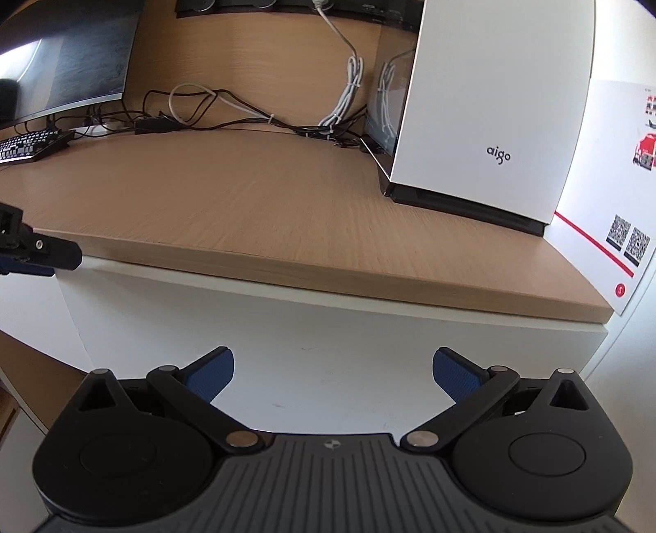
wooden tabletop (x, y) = x=286, y=213
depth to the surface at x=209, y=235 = 17.4 centimeters
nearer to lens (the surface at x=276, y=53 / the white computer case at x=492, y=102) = the white computer case at x=492, y=102
